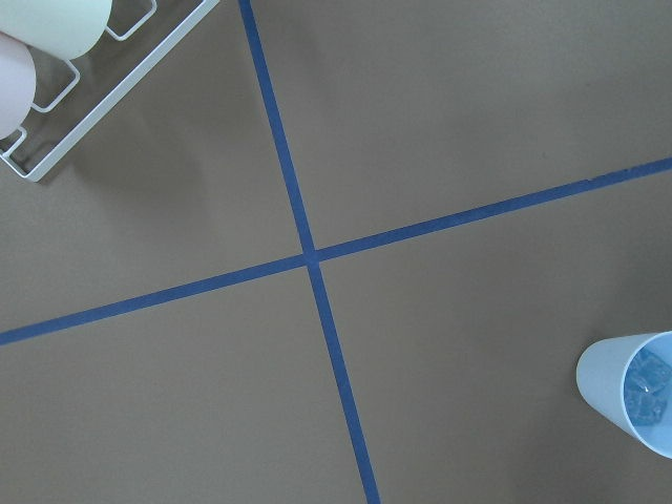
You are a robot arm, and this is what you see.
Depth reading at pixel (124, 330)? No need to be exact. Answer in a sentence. The depth at pixel (124, 330) is 390 millimeters.
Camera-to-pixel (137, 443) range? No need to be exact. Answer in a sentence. From the lens, pixel (137, 443) is about 381 millimeters away.
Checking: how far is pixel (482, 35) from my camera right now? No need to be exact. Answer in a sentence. Along the camera's viewing axis, pixel (482, 35) is 408 millimeters out.
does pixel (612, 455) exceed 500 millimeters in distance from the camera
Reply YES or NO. NO.
